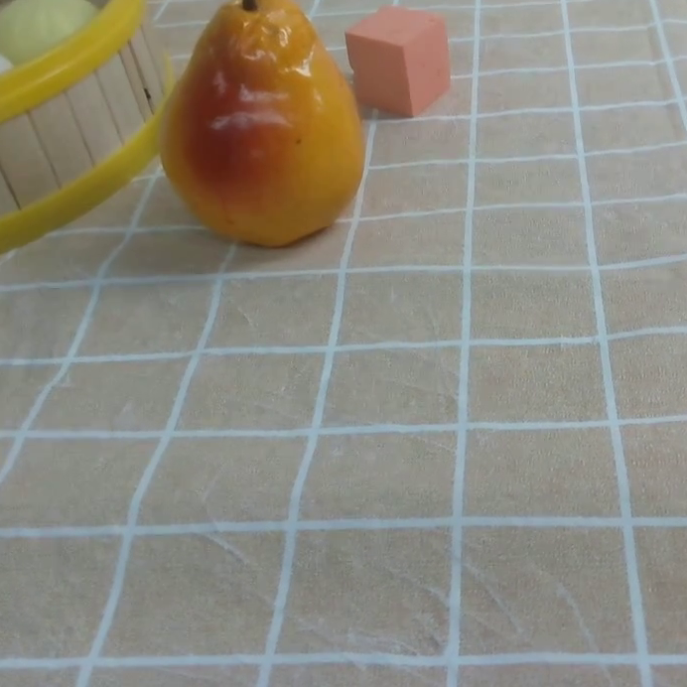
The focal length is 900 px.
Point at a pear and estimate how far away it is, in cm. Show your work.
Pixel: (263, 122)
Edge pixels: (199, 37), (322, 230)
Size in the image = sqrt((322 - 199)^2 + (230 - 37)^2) = 229 px
Actual size ≈ 8.5 cm
Depth = focal length * actual size / size in the image = 900 * 8.5 / 229 = 33.4 cm
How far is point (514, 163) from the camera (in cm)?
40.0
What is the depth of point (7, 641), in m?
0.25
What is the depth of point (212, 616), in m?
0.25
